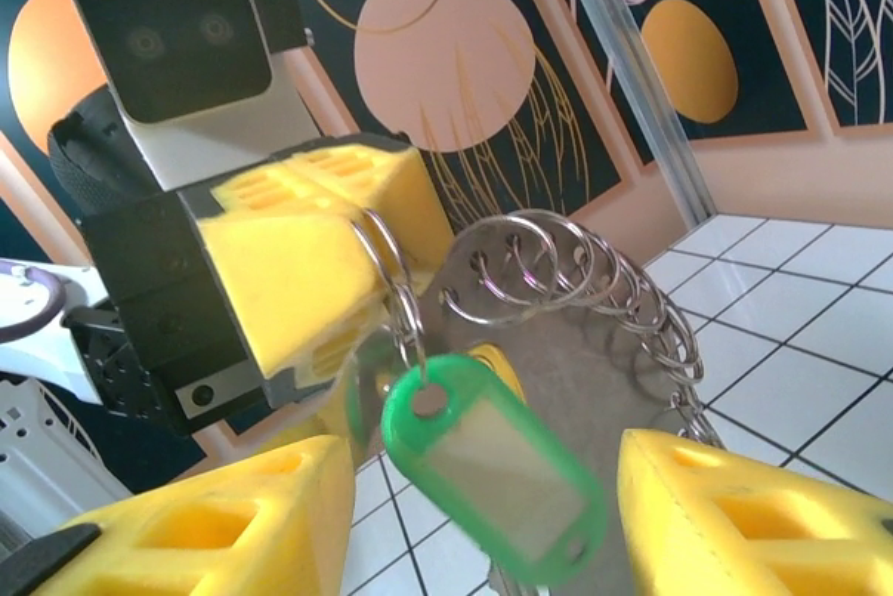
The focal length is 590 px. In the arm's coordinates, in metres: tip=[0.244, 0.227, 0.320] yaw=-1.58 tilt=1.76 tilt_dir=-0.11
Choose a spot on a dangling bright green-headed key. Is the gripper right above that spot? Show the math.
Dangling bright green-headed key: pixel (496, 468)
Spot straight below the gripper: (494, 477)
Error right in the image ≈ -0.001 m
Error up in the image ≈ 0.004 m
Image right, in the arm's axes = (cos(yaw), sin(yaw)) = (cos(-1.58), sin(-1.58)) = (-0.009, -1.000)
Image up, in the arm's axes = (-sin(yaw), cos(yaw)) = (1.000, -0.009)
Move = error right * image right + error up * image up = -0.001 * (-0.009, -1.000) + 0.004 * (1.000, -0.009) = (0.004, 0.001) m
New position = tip + move = (0.244, 0.227) + (0.004, 0.001) = (0.248, 0.228) m
Distance to move = sqrt(0.004^2 + 0.001^2) = 0.004 m
Lined up (within 0.02 m)? 0.004 < 0.02, so yes
